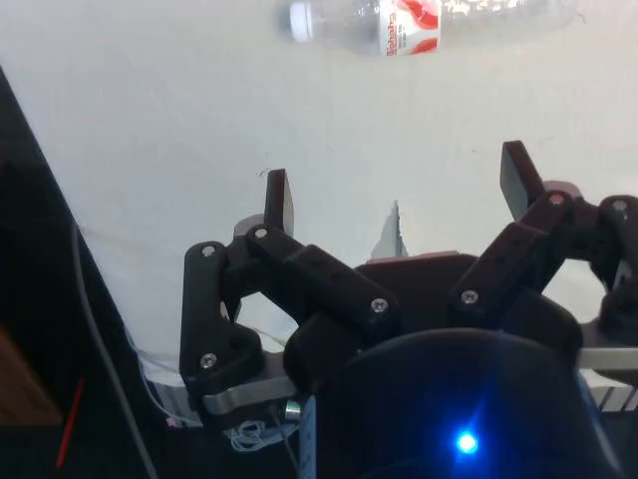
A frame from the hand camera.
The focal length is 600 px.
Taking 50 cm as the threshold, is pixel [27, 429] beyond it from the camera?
yes
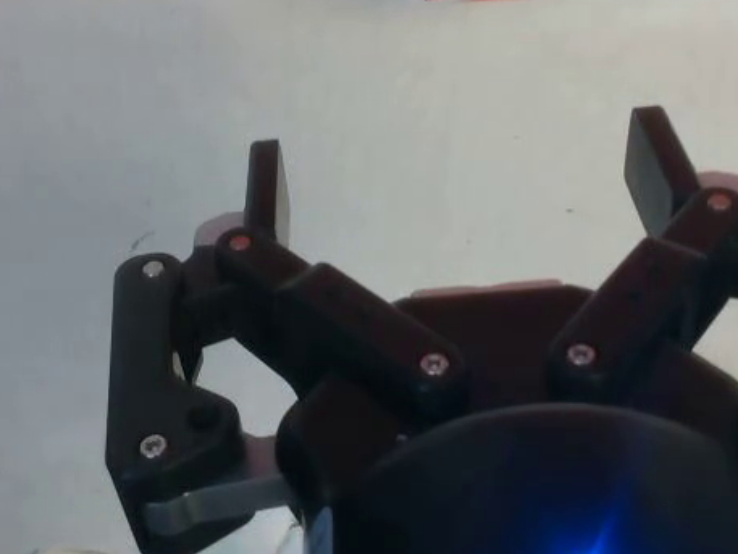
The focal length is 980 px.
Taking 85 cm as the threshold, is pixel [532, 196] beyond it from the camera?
no
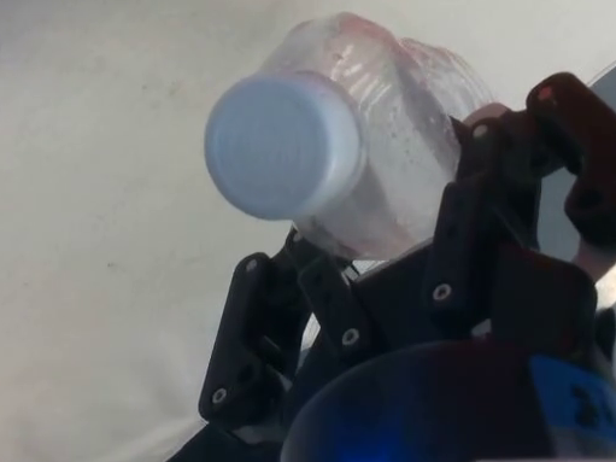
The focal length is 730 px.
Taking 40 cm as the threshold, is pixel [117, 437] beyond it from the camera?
yes
